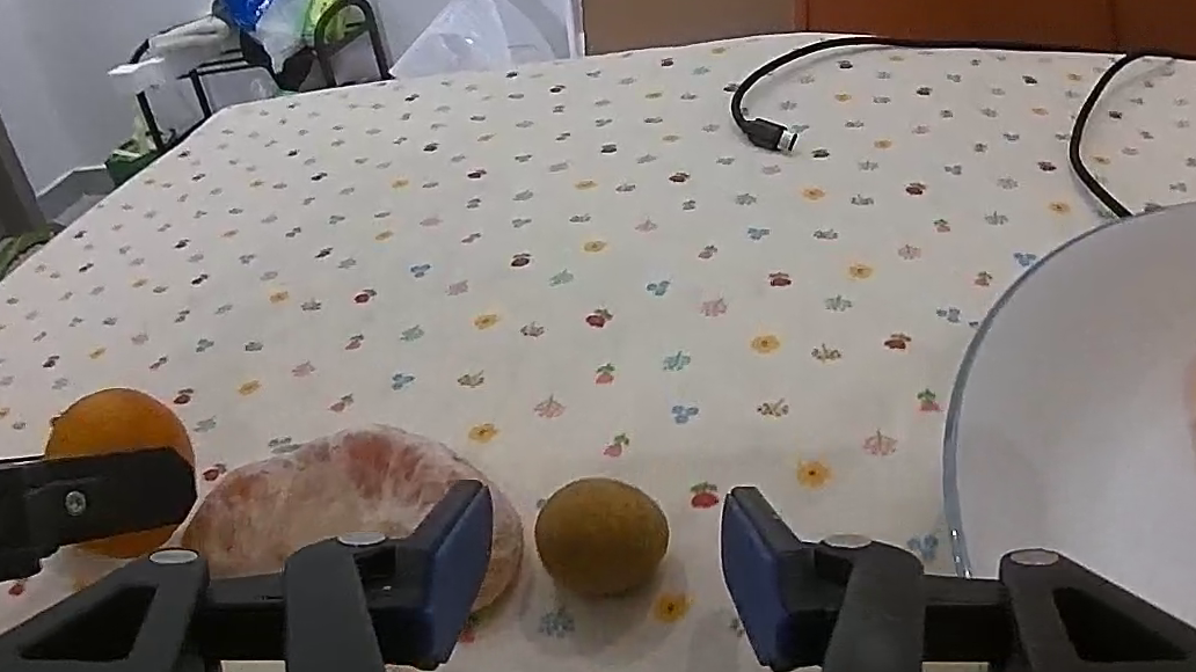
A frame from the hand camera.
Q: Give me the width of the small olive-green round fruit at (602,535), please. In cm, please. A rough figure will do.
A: 3 cm
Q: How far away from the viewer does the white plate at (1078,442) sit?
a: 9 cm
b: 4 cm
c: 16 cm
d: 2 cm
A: c
